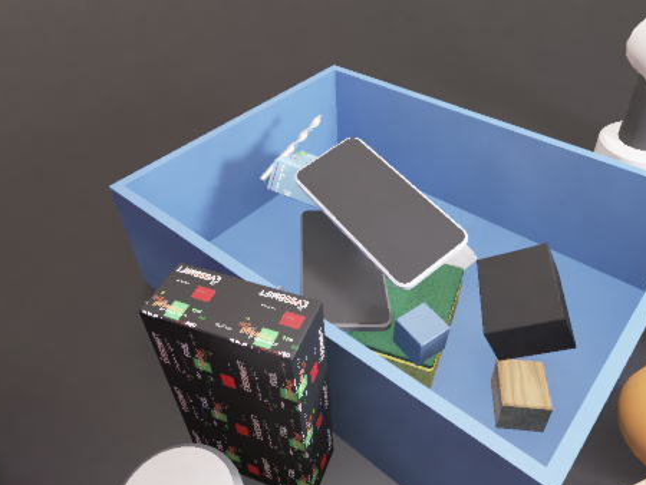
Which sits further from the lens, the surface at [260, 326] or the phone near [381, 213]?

The phone near [381, 213]

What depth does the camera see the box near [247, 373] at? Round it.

Roughly 0.30 metres

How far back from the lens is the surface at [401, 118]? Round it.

Roughly 0.59 metres

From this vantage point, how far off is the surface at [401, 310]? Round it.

Roughly 0.45 metres

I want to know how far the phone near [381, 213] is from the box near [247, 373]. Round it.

Roughly 0.21 metres

